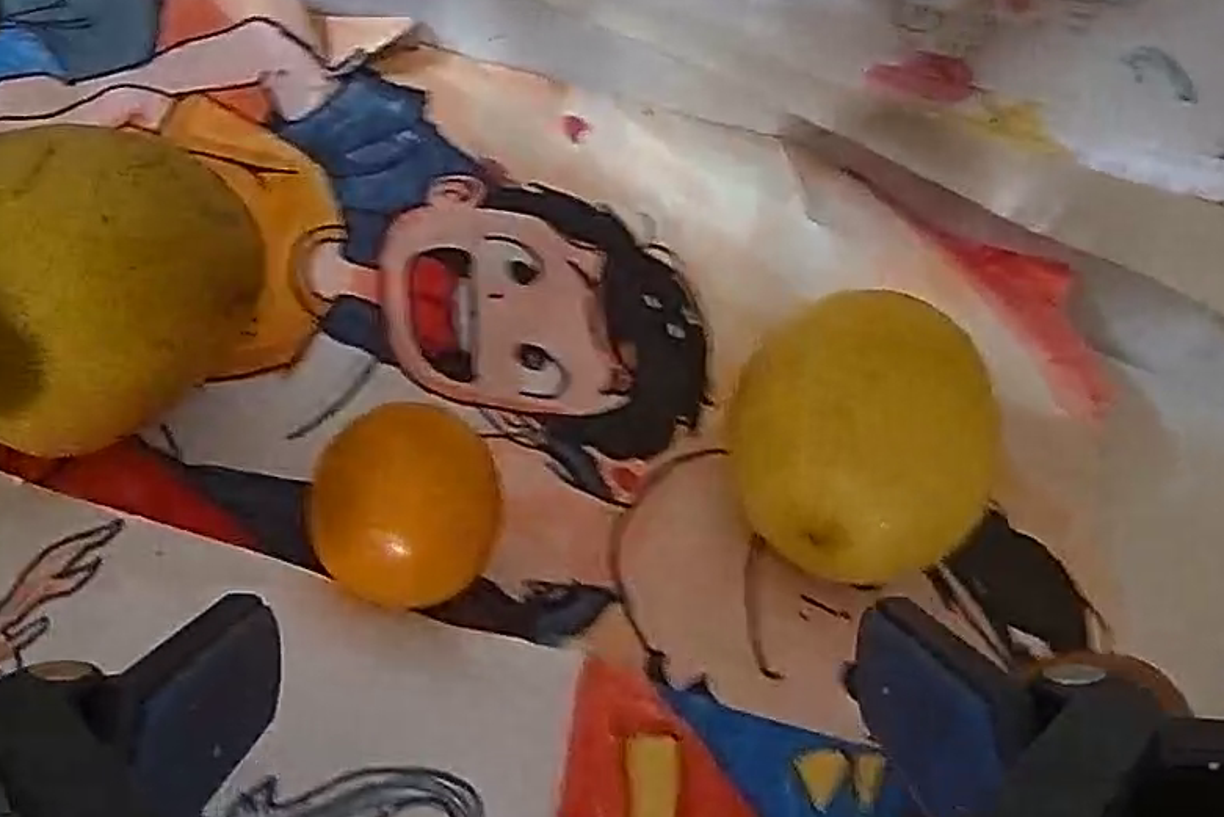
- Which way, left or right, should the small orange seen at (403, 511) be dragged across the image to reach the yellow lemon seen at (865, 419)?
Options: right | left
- right
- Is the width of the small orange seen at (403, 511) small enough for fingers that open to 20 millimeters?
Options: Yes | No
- No
